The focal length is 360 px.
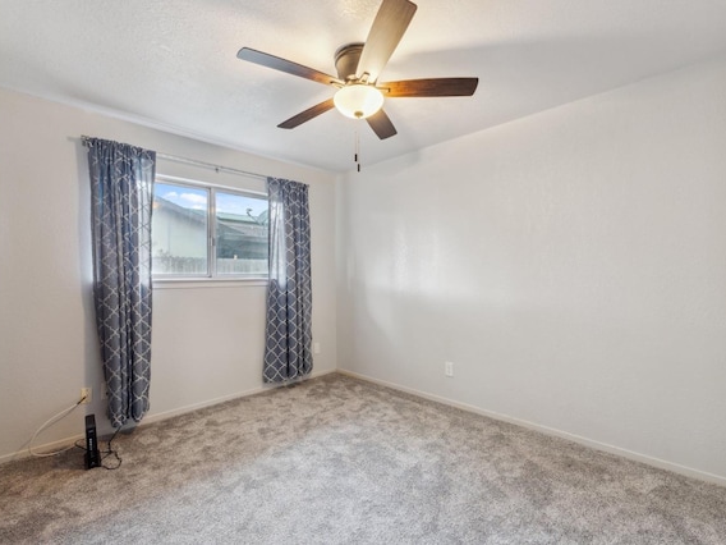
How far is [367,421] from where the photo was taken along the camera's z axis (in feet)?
9.19

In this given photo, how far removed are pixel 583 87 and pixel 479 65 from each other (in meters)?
0.76

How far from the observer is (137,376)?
257 centimetres

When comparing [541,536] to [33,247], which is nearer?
[541,536]

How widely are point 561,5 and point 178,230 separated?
2.97 metres

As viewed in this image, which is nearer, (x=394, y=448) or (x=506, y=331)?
(x=394, y=448)

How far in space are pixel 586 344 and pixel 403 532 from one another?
66.5 inches

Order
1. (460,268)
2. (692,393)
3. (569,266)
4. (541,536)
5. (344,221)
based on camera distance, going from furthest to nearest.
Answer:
(344,221) > (460,268) > (569,266) > (692,393) > (541,536)

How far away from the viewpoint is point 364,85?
1756mm

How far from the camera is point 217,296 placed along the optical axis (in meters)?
3.19

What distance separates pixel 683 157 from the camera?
6.87ft

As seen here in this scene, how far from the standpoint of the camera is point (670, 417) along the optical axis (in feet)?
7.00

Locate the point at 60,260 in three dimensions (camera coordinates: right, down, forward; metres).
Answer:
(-2.01, -0.08, 2.37)

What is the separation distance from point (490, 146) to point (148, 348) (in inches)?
120

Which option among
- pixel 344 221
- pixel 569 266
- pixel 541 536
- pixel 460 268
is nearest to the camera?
pixel 541 536

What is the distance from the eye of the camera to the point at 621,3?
5.24 feet

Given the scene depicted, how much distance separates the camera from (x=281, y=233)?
3.56 metres

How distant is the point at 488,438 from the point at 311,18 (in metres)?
2.72

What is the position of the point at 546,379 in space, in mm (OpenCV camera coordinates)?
(1316, 766, 2618)

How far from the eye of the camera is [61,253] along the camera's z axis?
2372mm

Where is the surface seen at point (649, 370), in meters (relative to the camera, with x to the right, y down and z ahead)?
(1.72, 0.59, 2.20)

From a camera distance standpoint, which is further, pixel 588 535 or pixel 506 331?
pixel 506 331

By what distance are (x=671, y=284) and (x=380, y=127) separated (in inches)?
77.0
